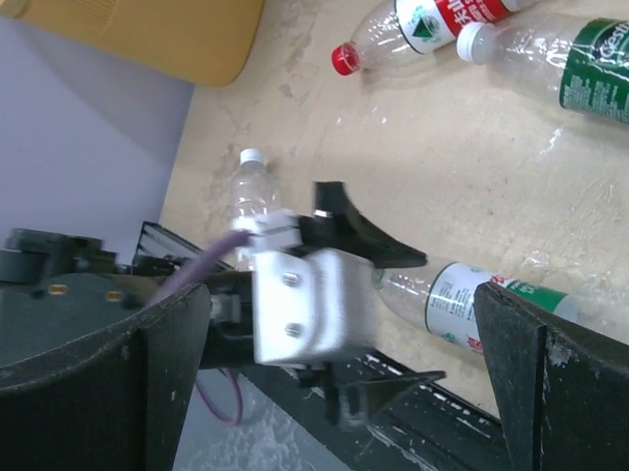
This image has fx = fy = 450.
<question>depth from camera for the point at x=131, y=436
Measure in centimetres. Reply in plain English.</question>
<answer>The point at x=131, y=436 appears at a camera distance of 9.7 cm.</answer>
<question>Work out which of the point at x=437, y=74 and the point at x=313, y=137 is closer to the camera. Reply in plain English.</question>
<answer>For the point at x=437, y=74 versus the point at x=313, y=137, closer to the camera is the point at x=437, y=74.</answer>
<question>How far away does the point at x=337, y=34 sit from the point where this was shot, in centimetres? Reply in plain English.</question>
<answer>The point at x=337, y=34 sits 56.6 cm from the camera.</answer>
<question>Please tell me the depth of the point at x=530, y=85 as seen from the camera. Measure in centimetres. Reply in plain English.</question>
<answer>The estimated depth of the point at x=530, y=85 from the camera is 34.1 cm.</answer>
